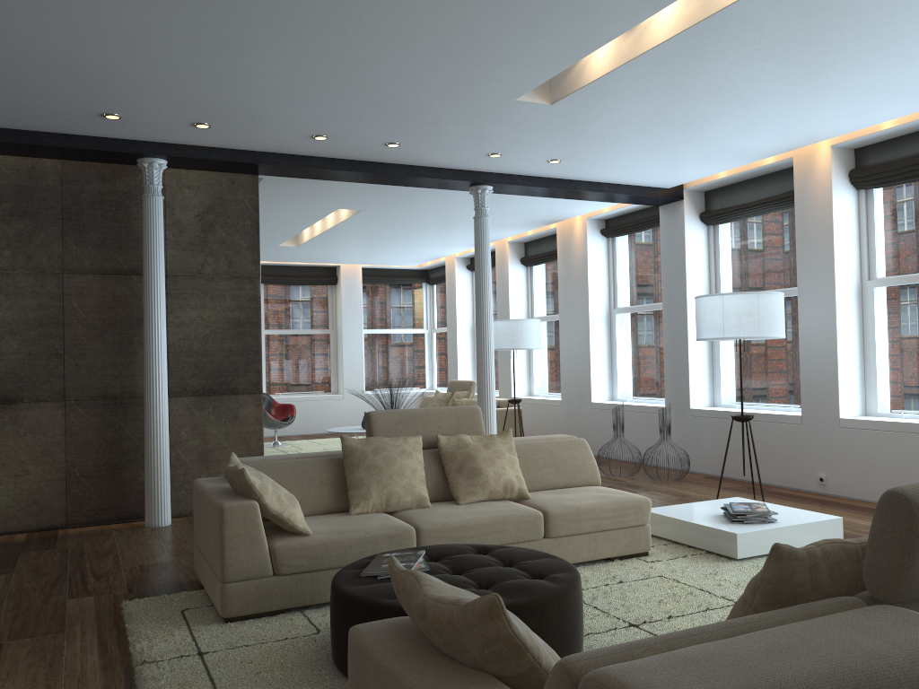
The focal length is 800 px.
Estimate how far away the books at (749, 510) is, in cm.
508.9
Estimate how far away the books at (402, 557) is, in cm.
343.2
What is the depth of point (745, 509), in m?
5.09
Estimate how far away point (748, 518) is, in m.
5.09
